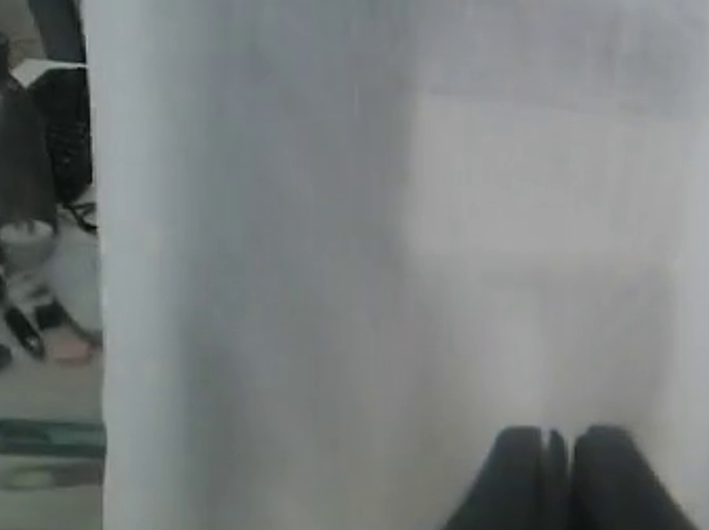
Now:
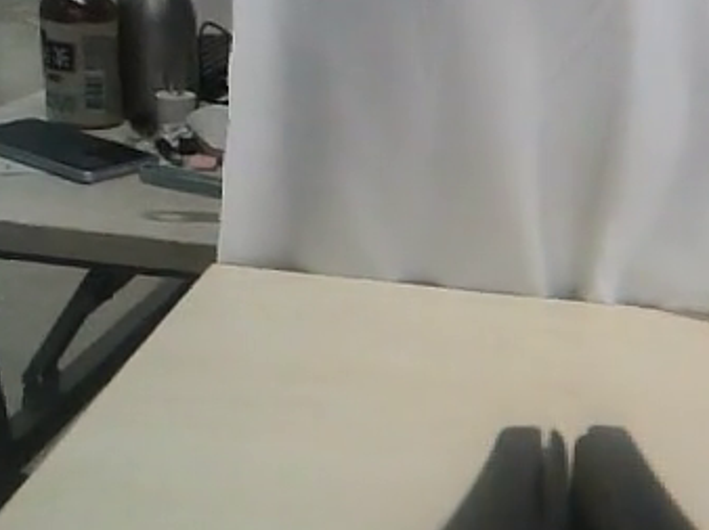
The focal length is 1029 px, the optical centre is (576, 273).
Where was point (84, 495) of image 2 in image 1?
out of view
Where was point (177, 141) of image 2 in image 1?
[34, 315]
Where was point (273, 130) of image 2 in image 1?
[167, 446]
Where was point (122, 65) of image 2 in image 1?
out of view
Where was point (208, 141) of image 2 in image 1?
[75, 314]
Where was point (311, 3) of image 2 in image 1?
[213, 299]
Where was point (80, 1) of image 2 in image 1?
out of view
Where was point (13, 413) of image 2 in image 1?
out of view
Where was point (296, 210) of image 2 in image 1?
out of view
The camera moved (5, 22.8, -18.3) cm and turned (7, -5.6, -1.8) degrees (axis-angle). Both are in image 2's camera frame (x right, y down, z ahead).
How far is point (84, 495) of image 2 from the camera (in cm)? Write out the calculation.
In image 1: out of view, so can't triangulate
Depth ≈ 47.0 cm
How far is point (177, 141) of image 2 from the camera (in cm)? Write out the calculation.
In image 1: (34, 315)
Lens distortion: too large to triangulate
Depth ≈ 94.8 cm
